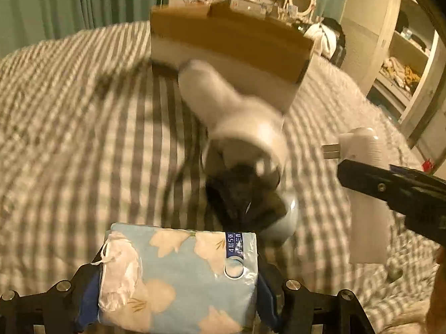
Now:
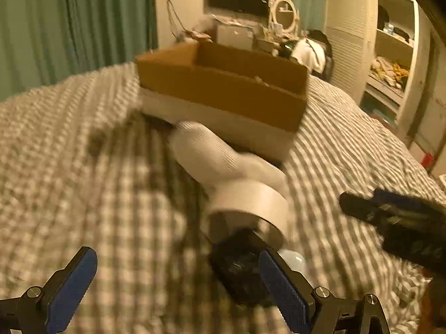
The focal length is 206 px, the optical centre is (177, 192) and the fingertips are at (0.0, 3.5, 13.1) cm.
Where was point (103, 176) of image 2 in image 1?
[108, 110]
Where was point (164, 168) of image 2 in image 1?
[168, 107]
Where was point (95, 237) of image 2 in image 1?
[97, 157]
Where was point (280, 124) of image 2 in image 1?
[284, 76]
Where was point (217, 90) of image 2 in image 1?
[224, 38]
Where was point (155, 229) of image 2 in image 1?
[155, 155]
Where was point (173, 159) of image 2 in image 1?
[178, 97]
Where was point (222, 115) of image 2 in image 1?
[230, 62]
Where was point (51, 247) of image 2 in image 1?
[51, 171]
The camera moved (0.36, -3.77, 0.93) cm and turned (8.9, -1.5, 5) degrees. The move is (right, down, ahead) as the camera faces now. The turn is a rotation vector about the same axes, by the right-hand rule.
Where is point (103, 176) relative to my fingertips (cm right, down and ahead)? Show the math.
In image 1: (108, 110)
Lens distortion: too large to triangulate
Estimated depth: about 23.2 cm
Right of the camera: about -8.7 cm
Down from the camera: about -1.9 cm
Offset = (right, down, depth) - fingertips = (-8.7, -1.9, 23.2) - (0.0, 3.5, 13.1) = (-8.7, -5.4, 10.1) cm
Between the fingers? no
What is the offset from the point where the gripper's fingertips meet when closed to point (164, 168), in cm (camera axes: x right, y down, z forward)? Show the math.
In image 1: (168, 107)
Lens distortion: too large to triangulate
Estimated depth: about 23.5 cm
Right of the camera = (x - centre x) * depth / focal length = (164 - 177) * 23.5 / 206 = -1.5 cm
Down from the camera = (y - centre y) * depth / focal length = (168 - 192) * 23.5 / 206 = -2.7 cm
Offset = (right, down, depth) - fingertips = (-1.5, -2.7, 23.5) - (0.0, 3.5, 13.1) = (-1.5, -6.2, 10.4) cm
Between the fingers? no
